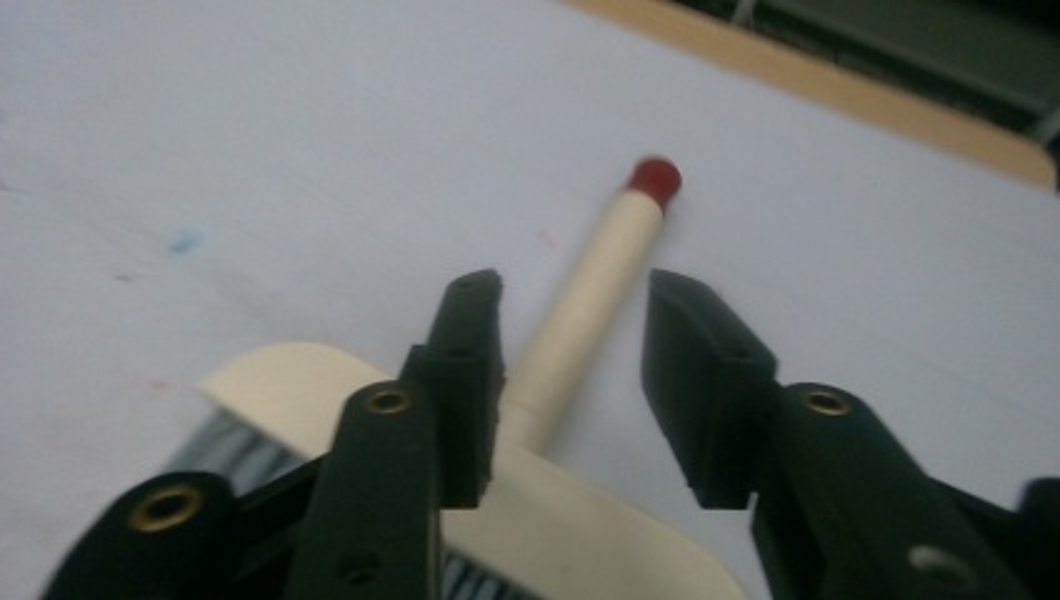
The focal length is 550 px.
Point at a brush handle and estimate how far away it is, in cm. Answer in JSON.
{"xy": [588, 301], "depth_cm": 18.8}
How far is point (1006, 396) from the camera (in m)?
0.194
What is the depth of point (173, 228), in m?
0.193
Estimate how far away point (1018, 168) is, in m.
0.275
